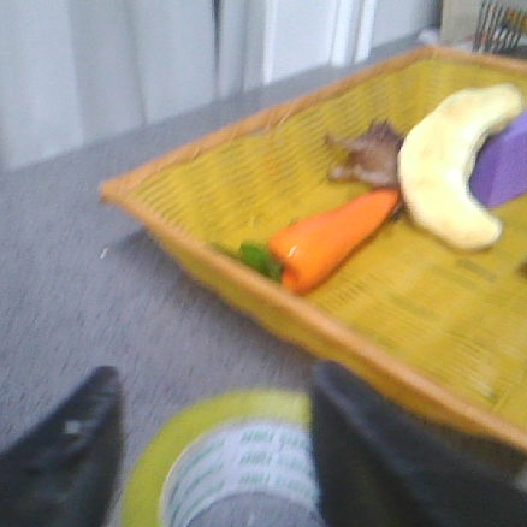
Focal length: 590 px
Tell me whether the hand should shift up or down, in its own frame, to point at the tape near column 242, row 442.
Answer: down
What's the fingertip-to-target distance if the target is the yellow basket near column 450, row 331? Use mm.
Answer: 284
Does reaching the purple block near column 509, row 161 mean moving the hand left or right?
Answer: right
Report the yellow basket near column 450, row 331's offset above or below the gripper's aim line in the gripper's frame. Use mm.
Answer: down by 93
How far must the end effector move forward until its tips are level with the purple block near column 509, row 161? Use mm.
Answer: 350
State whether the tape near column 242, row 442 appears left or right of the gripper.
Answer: right
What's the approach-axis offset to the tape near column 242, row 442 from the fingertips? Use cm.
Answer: 12.2
